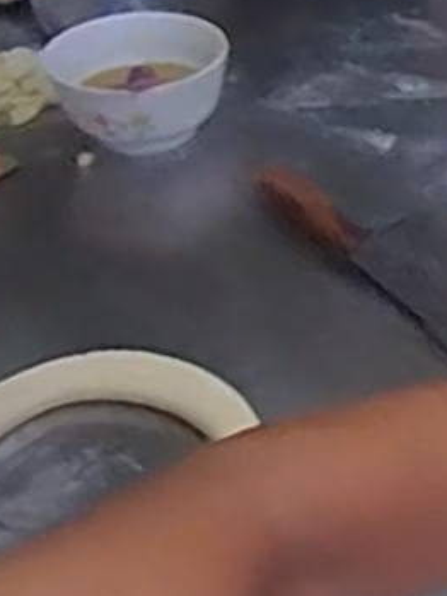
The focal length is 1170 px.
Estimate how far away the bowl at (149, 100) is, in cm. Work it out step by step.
Opposite edges: (39, 59), (230, 59)
Physical size ≈ 16.3 cm
Size in the image = 230 - 39 = 191 px
Depth = focal length · physical size / size in the image = 1170 · 16.3 / 191 = 99.8 cm
